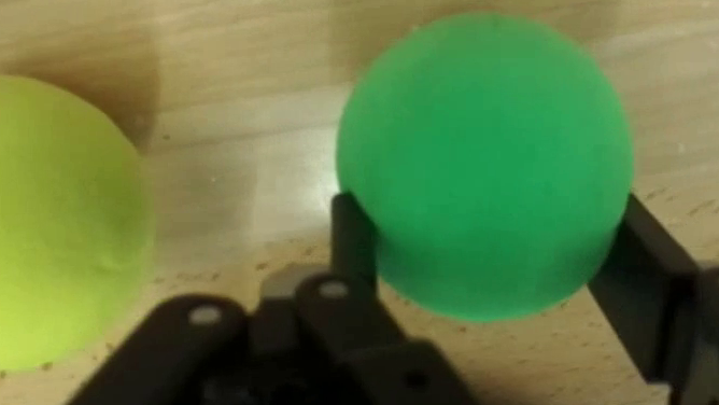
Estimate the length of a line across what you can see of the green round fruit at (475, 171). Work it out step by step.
Physical size ≈ 5.0 cm
Endpoints: (372, 221), (621, 103)
Size in pixels = sqrt((621 - 372)^2 + (221 - 103)^2) = 276 px
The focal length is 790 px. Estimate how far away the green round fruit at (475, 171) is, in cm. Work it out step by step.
Distance from the camera = focal length * physical size / size in pixels = 790 * 5.0 / 276 = 14.3 cm
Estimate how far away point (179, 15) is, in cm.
17.2
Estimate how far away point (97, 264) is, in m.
0.160
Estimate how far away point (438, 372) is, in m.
0.094
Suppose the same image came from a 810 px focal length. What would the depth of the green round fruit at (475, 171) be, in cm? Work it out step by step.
Distance from the camera = focal length * physical size / size in pixels = 810 * 5.0 / 276 = 14.7 cm
